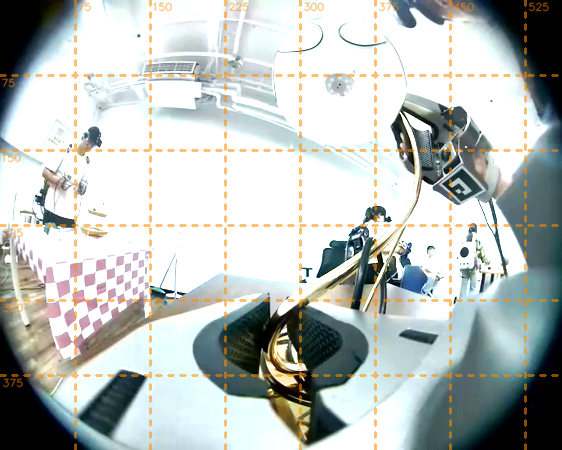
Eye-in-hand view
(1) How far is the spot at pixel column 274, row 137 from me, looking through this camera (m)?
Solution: 2.12 m.
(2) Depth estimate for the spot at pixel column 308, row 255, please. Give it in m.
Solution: 2.23 m.
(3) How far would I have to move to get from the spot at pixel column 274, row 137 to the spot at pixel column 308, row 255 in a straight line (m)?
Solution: 2.18 m.
